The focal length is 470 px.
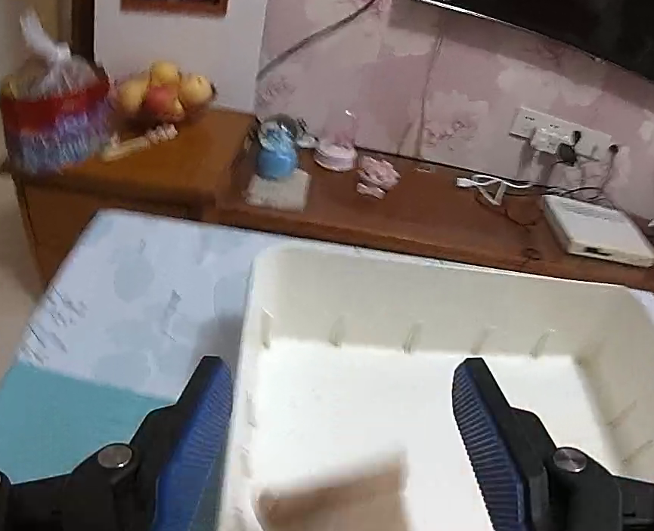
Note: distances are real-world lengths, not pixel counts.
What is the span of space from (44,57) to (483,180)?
1.19 m

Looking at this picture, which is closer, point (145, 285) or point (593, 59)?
point (145, 285)

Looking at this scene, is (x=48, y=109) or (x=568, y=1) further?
(x=568, y=1)

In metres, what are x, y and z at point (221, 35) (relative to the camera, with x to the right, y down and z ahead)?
(-0.270, -0.583, 1.059)

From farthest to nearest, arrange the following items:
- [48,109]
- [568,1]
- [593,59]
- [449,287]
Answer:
[593,59] > [568,1] > [48,109] > [449,287]

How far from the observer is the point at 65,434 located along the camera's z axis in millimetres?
274

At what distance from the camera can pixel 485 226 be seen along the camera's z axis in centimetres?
112.3

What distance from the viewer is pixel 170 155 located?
0.92 m

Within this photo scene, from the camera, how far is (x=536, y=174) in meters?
1.32

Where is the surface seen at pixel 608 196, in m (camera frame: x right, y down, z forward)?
(0.952, -0.226, 1.357)

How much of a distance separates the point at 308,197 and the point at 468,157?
1.823 feet

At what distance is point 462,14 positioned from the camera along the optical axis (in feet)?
3.49

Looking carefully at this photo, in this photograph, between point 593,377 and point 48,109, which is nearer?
point 593,377

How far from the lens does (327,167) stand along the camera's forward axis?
1.20m

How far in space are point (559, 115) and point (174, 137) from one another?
1.07 m

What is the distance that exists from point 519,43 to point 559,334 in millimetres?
1028

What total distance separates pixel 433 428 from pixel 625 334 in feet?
0.59

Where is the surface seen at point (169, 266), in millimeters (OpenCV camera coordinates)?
(-148, 1, 420)

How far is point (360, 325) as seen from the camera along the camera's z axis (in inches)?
14.64

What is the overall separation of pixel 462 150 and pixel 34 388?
128.3 cm

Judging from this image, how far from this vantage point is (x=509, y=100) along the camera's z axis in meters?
1.20

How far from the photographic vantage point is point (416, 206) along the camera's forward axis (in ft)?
3.70

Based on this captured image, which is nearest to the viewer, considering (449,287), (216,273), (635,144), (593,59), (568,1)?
(449,287)
